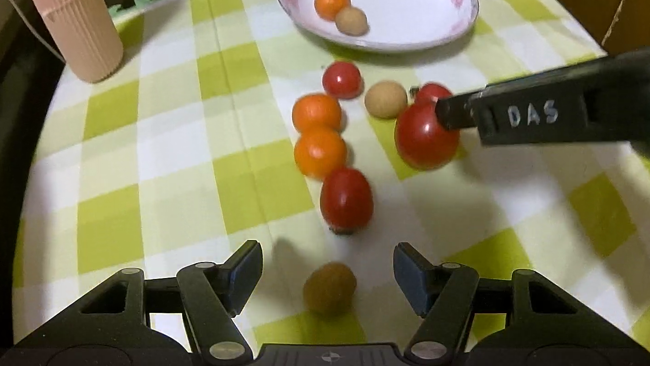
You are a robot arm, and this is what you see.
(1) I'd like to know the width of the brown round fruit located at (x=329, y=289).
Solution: Roughly 2.7 cm.
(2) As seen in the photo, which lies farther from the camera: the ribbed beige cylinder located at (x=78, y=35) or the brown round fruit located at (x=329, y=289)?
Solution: The ribbed beige cylinder.
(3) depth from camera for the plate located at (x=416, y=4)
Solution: Roughly 30.6 cm.
